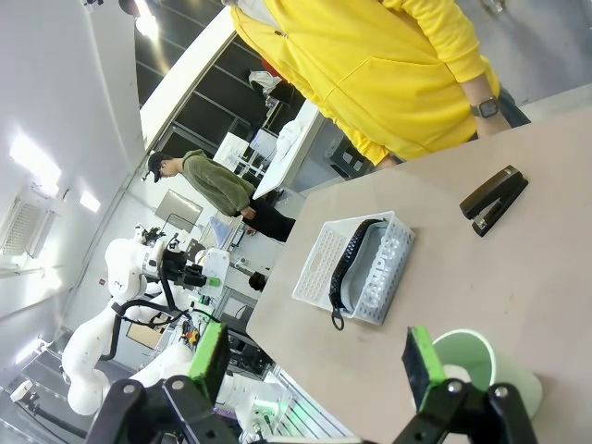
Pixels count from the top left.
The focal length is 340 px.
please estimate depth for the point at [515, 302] 377 mm
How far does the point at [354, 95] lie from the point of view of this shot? 699 mm
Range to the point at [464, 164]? 612 mm
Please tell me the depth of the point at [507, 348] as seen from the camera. 357 mm
